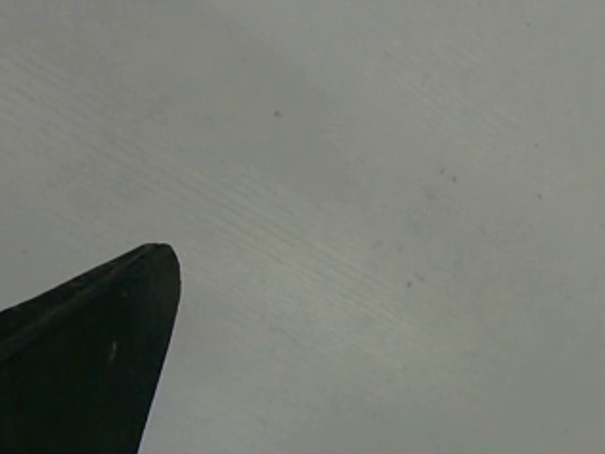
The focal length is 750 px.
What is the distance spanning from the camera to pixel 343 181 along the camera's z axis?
355 mm

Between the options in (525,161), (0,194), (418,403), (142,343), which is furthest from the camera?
(525,161)

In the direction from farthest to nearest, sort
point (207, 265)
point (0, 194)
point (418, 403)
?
point (418, 403) → point (207, 265) → point (0, 194)

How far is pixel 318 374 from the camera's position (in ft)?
1.136

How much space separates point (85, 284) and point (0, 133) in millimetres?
206

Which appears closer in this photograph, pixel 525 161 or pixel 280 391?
pixel 280 391

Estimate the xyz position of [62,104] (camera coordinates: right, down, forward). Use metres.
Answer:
(-0.096, -0.050, 0.321)

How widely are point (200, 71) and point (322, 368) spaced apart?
143 mm

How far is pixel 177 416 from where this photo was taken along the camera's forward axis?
32.7 centimetres

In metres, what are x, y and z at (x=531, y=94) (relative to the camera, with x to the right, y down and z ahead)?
(0.125, -0.072, 0.392)

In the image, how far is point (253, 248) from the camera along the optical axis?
13.41 inches

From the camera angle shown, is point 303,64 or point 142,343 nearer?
point 142,343

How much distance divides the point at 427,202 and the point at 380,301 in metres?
0.055

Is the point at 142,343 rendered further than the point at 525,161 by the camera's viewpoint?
No

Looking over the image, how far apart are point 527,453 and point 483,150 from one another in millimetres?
158

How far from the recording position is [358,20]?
36.3 cm

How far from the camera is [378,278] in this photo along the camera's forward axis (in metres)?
0.357

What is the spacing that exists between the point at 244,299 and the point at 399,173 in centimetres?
9.6

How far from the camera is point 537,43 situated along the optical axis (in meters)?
0.395

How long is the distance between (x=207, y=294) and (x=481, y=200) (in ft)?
0.475

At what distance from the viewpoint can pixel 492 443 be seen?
37.1 cm

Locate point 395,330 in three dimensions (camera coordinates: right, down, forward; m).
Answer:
(0.045, 0.049, 0.359)

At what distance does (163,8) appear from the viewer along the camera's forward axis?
0.335 metres
